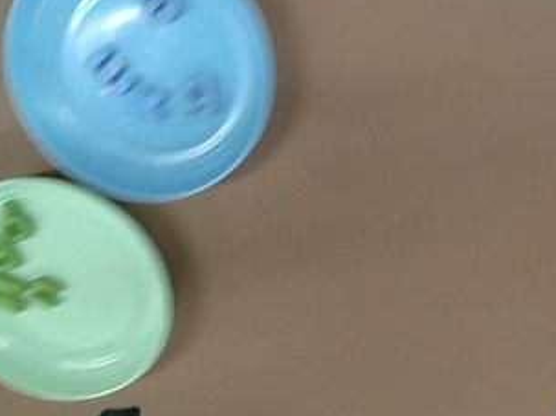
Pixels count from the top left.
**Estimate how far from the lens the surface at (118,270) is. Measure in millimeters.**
Around 611mm.

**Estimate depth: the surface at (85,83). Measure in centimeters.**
It's about 56.5cm away.

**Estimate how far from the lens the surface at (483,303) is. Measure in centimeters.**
Around 56.2cm.

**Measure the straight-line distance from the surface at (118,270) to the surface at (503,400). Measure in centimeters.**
That's roughly 33.8cm.

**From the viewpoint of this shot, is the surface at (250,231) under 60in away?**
yes

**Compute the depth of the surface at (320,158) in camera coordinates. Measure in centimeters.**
Approximately 55.0cm.

